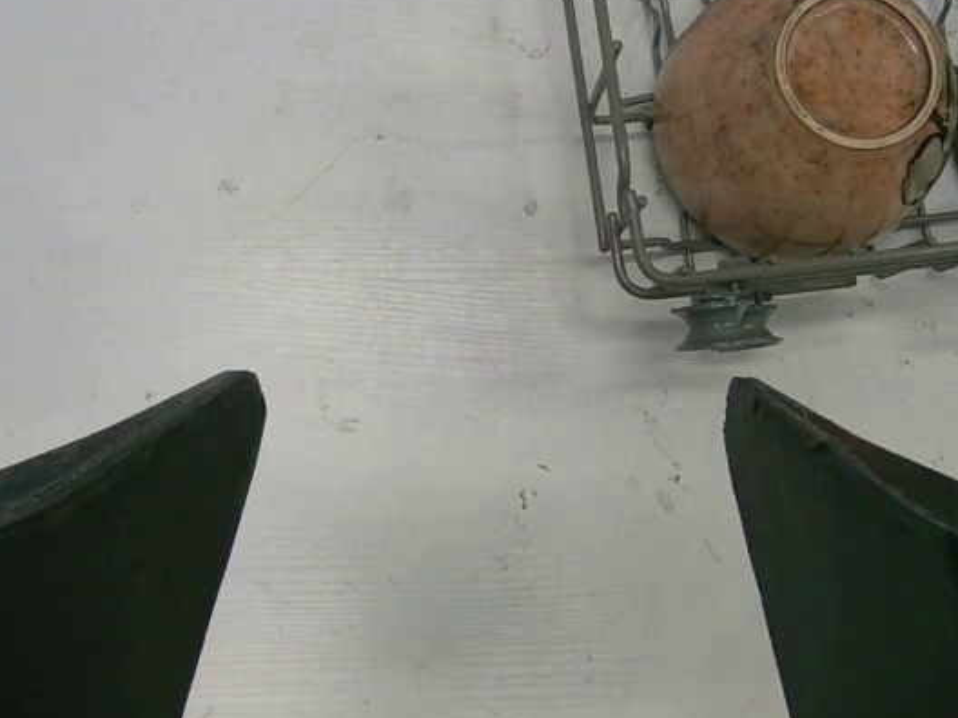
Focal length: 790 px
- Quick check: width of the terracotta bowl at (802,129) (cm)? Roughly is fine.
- around 11 cm
